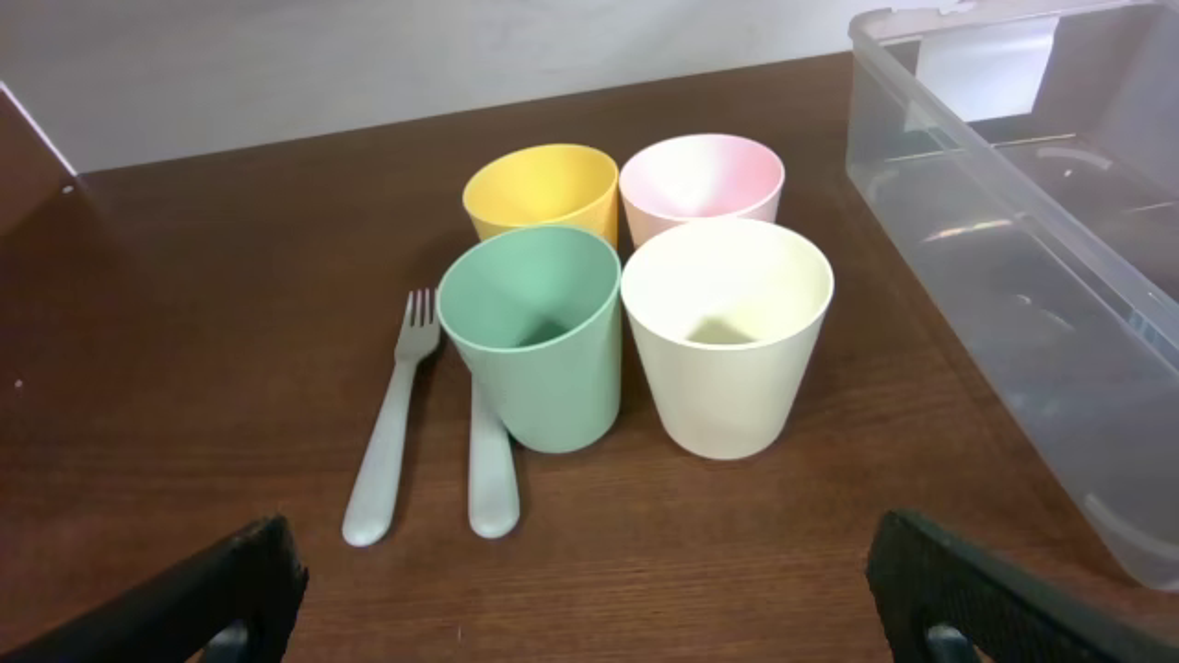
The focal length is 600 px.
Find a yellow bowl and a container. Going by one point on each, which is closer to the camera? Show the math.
Yellow bowl: at (549, 183), depth ≈ 33.0 cm
Container: at (1014, 140), depth ≈ 40.3 cm
Depths: 33.0 < 40.3
Answer: yellow bowl
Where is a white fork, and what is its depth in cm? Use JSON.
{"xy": [374, 490], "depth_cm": 27.2}
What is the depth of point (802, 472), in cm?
25.6
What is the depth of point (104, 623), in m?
0.062
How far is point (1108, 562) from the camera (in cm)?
21.2
